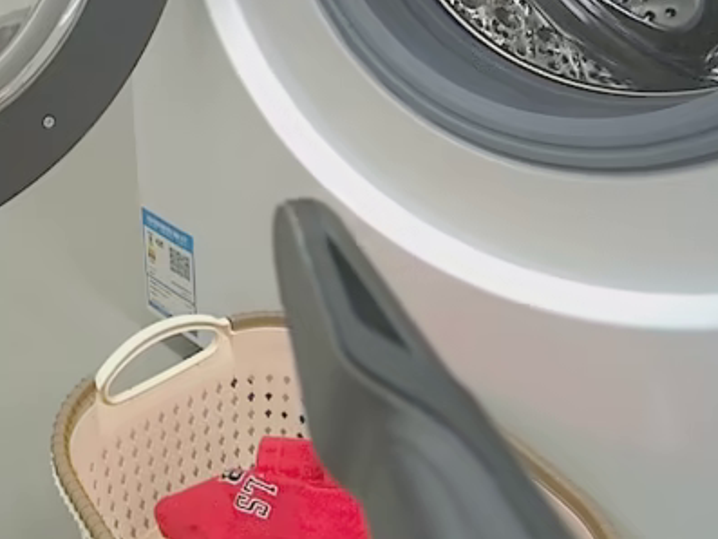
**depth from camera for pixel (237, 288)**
709 mm

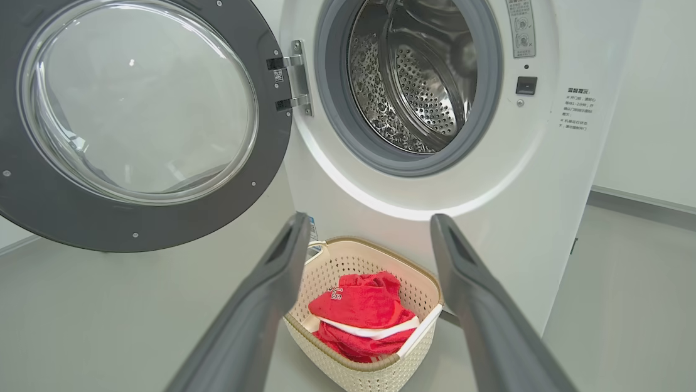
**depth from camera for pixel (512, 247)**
459 mm

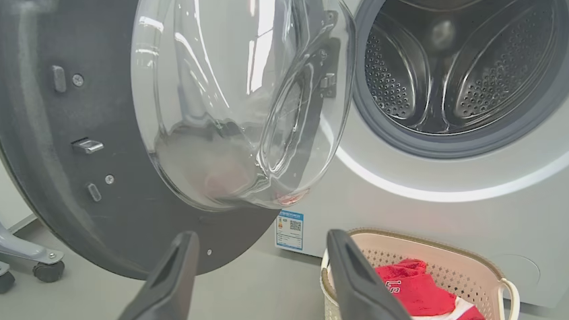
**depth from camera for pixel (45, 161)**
207 mm

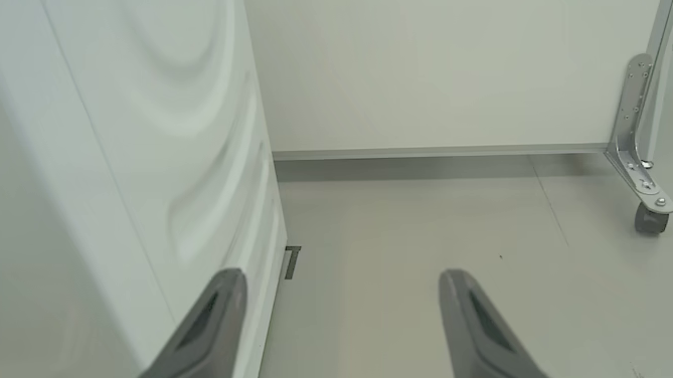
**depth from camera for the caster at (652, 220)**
774 mm

